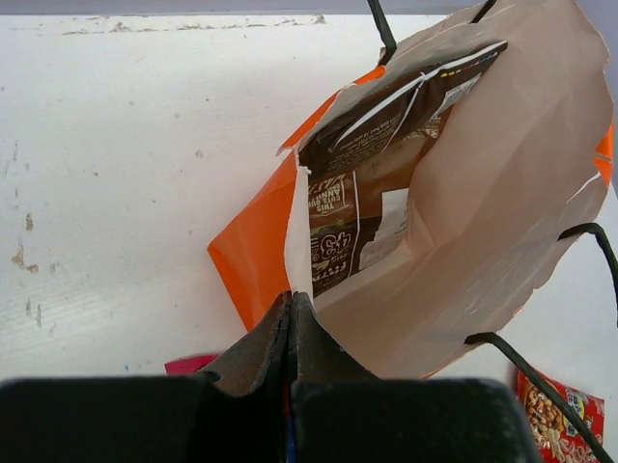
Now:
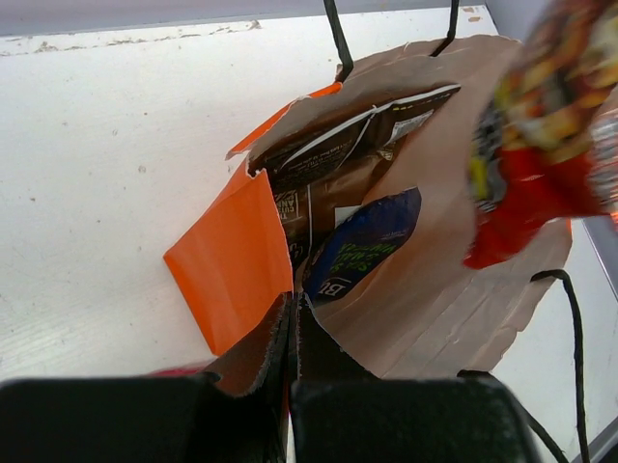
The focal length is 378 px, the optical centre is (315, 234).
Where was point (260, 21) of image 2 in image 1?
[325, 16]
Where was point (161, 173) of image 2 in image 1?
[217, 159]
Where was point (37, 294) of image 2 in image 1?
[91, 266]
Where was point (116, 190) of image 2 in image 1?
[173, 172]
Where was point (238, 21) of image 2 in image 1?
[303, 15]
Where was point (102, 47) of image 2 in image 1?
[172, 31]
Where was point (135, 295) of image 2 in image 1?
[182, 277]
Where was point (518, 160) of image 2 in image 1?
moved
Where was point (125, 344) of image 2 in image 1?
[168, 324]
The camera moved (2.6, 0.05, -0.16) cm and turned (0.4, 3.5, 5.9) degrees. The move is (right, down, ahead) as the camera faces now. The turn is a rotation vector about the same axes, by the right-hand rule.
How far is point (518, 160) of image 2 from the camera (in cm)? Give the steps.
Match in image 1: it moved, so can't triangulate
Estimated depth ≈ 11.9 cm
